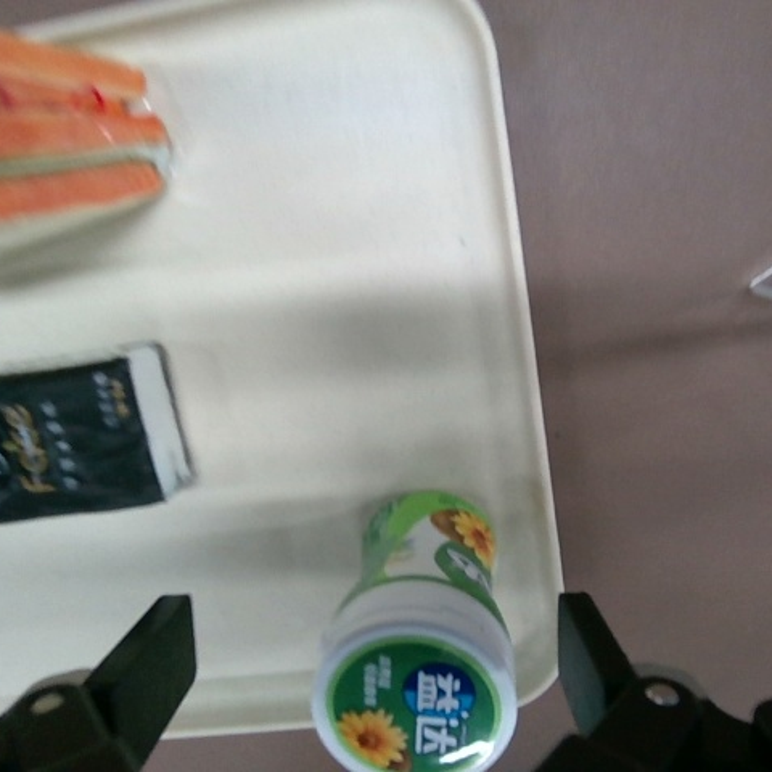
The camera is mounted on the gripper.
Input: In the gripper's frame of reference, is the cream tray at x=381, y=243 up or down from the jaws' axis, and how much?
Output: 94 mm up
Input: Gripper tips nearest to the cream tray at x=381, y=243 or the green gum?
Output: The green gum
